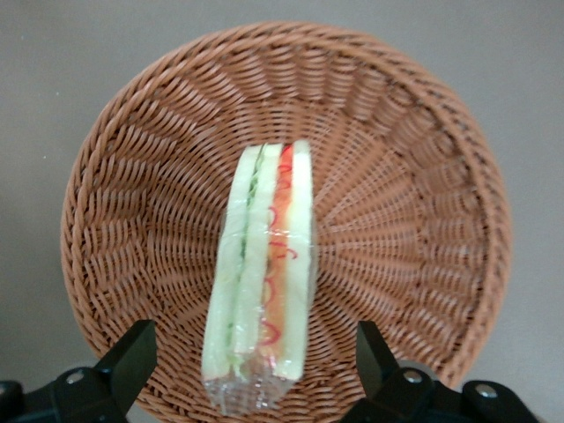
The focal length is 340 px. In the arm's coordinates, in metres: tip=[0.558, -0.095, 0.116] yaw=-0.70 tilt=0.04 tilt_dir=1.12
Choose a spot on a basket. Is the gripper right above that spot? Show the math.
Basket: pixel (414, 220)
Spot straight below the gripper: (259, 325)
Offset right in the image: about 0.111 m
Offset up in the image: about 0.036 m
Image right, in the arm's axes = (cos(yaw), sin(yaw)) = (cos(-0.70), sin(-0.70)) = (0.765, -0.644)
Image up, in the arm's axes = (-sin(yaw), cos(yaw)) = (0.644, 0.765)
Move = offset right * image right + offset up * image up = 0.111 * (0.765, -0.644) + 0.036 * (0.644, 0.765) = (0.108, -0.044) m
New position = tip + move = (0.558, -0.095) + (0.108, -0.044) = (0.666, -0.139) m
Distance to move = sqrt(0.108^2 + (-0.044)^2) = 0.117 m
Lined up (within 0.02 m)? 0.117 >= 0.02, so no
